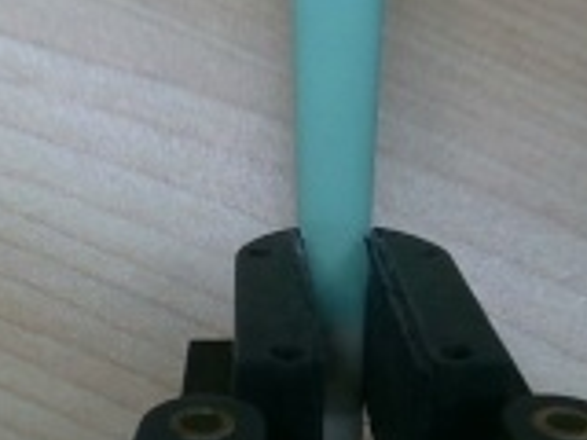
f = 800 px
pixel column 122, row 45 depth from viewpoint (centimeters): 13
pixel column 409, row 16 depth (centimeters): 13
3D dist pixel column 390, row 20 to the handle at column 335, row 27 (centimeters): 5
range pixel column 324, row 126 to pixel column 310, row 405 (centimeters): 3
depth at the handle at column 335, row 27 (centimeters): 9
